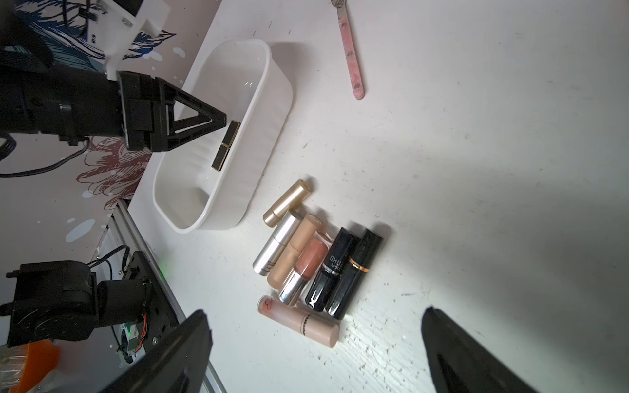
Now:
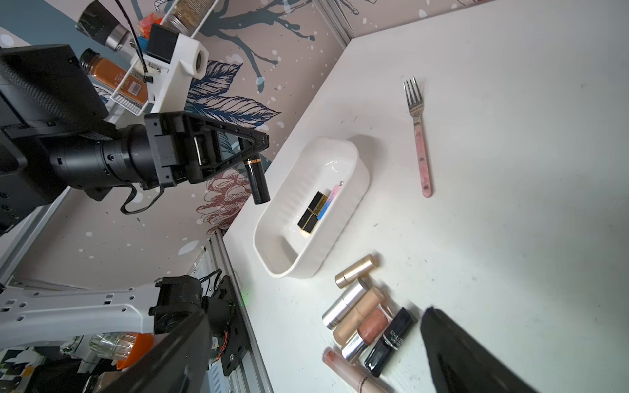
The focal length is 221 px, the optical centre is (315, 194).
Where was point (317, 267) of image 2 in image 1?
[242, 210]
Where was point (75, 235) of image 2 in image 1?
out of view
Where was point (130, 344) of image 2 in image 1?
[21, 365]
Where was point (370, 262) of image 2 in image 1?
[301, 188]
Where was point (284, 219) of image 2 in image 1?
[196, 166]
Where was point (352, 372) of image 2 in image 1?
[293, 314]
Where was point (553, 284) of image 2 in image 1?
[496, 160]
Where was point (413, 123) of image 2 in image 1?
[337, 11]
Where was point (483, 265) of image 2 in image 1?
[424, 158]
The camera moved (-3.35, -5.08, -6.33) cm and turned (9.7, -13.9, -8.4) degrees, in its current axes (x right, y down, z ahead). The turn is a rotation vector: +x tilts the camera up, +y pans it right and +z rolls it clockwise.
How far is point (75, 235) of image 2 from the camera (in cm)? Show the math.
In image 1: out of view, so can't triangulate
Depth ≈ 55.0 cm
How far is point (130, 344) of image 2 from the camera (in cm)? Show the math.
In image 1: (21, 365)
Lens distortion: small, but non-square pixels can throw off triangulation
Depth ≈ 62.0 cm
